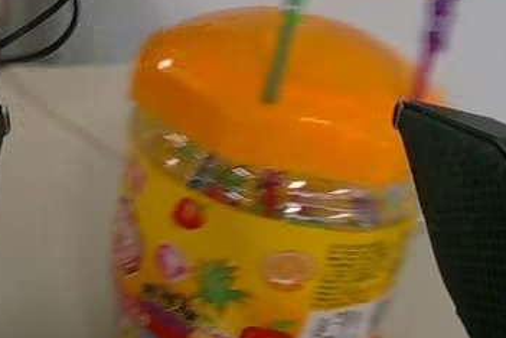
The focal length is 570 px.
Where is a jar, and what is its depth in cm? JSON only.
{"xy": [264, 217], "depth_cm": 20.3}
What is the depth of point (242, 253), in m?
0.209
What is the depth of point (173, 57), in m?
0.224
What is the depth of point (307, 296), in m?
0.211
